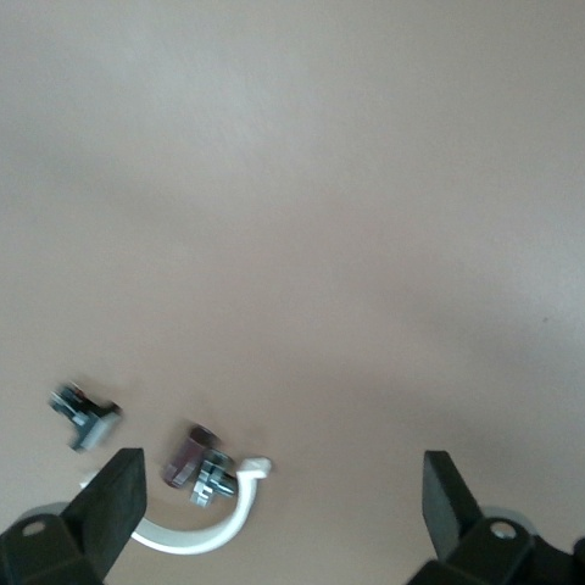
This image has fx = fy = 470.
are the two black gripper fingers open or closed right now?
open
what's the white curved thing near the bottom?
It's a C-shaped white piece, possibly a plastic hook or handle.
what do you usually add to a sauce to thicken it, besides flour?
a cornstarch slurry
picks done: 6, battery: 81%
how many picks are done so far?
6 picks are done.
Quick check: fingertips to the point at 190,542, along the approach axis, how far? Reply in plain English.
Around 32.1 cm to go.
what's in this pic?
A wrist-camera view of a plain beige surface with a curved white piece and a few small dark and metallic parts near the lower left, between and around two black gripper fingers.
